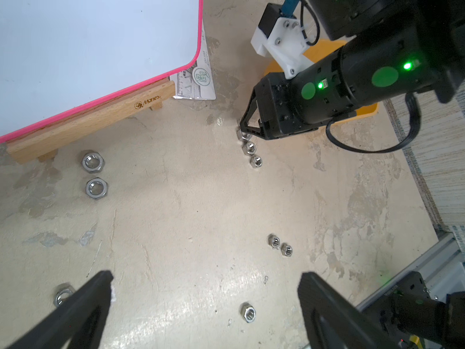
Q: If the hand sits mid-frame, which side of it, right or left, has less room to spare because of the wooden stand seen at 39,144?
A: Left
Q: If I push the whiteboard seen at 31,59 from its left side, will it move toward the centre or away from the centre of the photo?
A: Toward the centre
